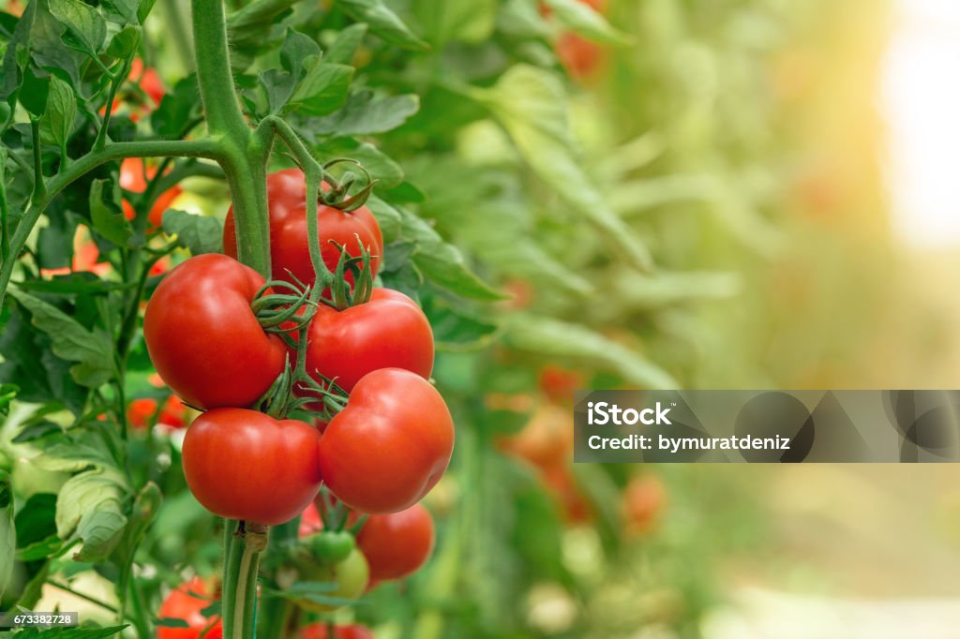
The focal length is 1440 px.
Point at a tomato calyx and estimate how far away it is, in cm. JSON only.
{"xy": [281, 307], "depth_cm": 67.2}
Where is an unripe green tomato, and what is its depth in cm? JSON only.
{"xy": [343, 581], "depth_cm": 80.8}
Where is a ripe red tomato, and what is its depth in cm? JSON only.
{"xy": [294, 230], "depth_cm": 68.0}
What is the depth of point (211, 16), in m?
0.67
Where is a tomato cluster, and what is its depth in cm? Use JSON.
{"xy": [336, 362], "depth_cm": 65.8}
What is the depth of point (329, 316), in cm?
66.2
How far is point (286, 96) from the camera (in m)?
0.70
